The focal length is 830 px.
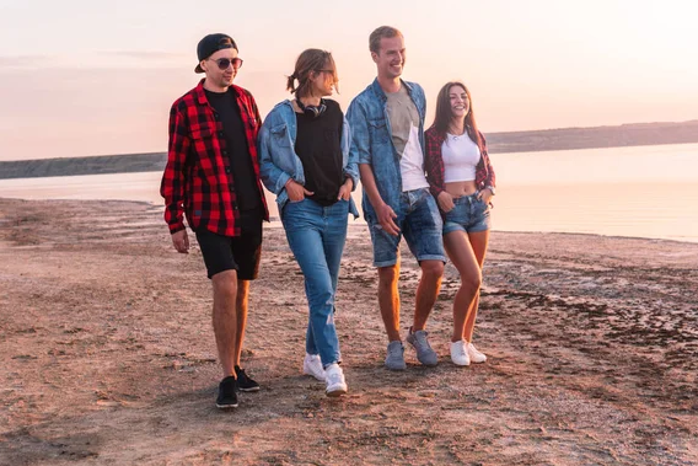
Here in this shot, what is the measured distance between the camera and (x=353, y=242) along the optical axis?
45.0 feet

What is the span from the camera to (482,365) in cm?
546

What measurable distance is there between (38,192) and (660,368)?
55.3 metres

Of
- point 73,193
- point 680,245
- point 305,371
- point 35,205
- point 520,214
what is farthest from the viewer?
point 73,193

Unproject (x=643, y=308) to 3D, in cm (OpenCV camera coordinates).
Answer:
(265, 67, 743)

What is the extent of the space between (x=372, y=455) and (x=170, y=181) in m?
1.85

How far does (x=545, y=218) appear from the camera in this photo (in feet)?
59.4

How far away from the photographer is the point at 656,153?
73.1 m

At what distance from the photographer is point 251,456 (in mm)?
3819

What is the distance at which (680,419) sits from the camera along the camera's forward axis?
13.8 ft

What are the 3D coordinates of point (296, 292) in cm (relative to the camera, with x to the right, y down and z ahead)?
(-57, 64, 897)

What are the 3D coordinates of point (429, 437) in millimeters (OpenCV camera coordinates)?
(390, 988, 4002)

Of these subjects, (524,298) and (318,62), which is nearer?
(318,62)

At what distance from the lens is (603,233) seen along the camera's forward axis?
1446 centimetres

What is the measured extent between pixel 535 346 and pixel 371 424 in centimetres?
232

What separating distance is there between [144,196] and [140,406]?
33.0m

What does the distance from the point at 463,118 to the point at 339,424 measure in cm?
226

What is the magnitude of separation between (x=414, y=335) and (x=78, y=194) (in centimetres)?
4230

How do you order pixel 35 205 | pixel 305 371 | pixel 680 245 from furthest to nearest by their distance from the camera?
1. pixel 35 205
2. pixel 680 245
3. pixel 305 371

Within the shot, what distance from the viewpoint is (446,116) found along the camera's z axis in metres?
5.34

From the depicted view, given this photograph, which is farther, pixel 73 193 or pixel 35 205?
pixel 73 193

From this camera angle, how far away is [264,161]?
4.62 m

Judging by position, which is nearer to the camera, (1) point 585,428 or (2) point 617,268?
(1) point 585,428
